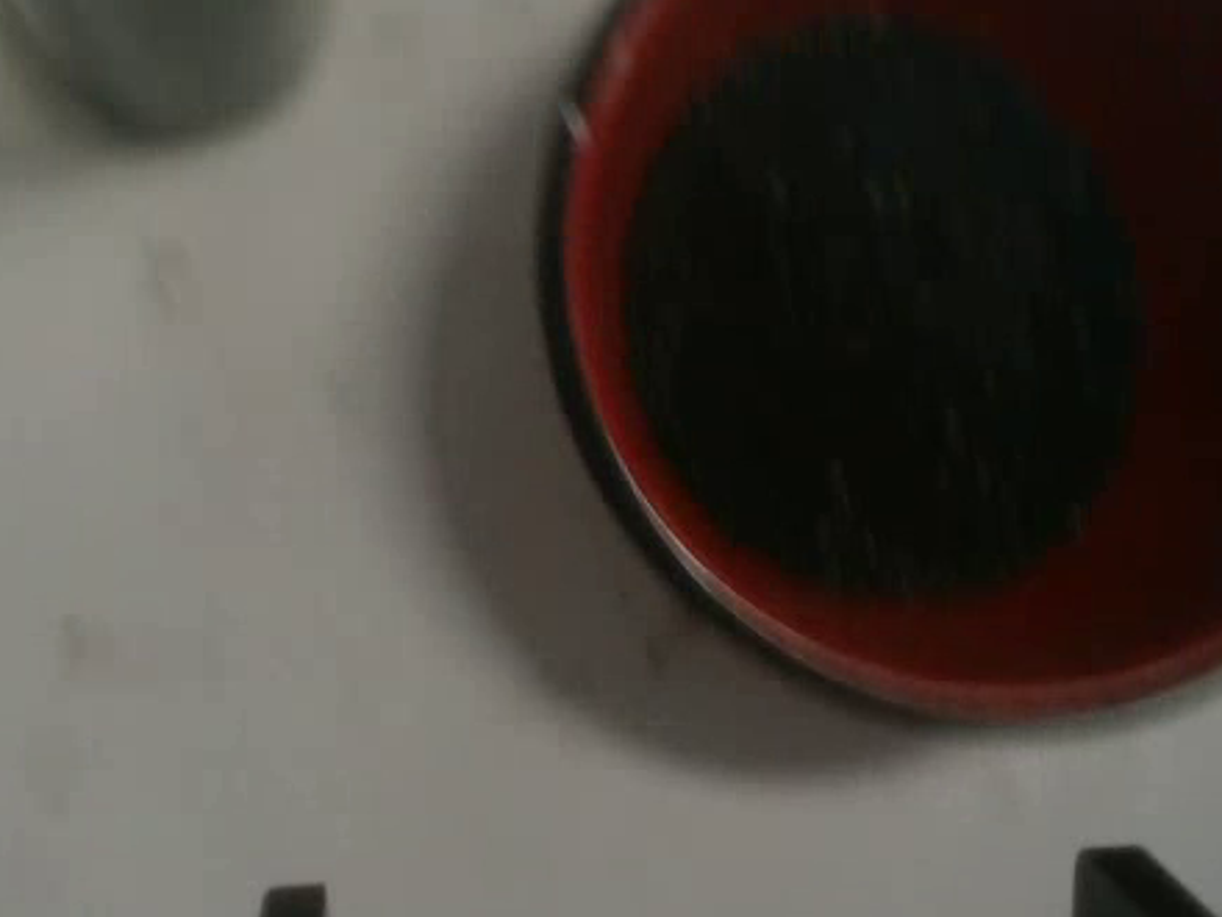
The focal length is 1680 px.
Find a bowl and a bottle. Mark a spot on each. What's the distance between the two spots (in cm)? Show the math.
Bowl: at (1148, 59), depth ≈ 30.1 cm
Bottle: at (179, 51), depth ≈ 29.8 cm
Gap across the image ≈ 17.1 cm
Depth gap = 30.1 - 29.8 = 0.3 cm
Total distance = sqrt(gap across the image^2 + depth gap^2) = sqrt(17.1^2 + 0.3^2) = 17.1 cm
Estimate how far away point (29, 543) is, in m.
0.33
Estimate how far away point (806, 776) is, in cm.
33.4
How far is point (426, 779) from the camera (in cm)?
33.0
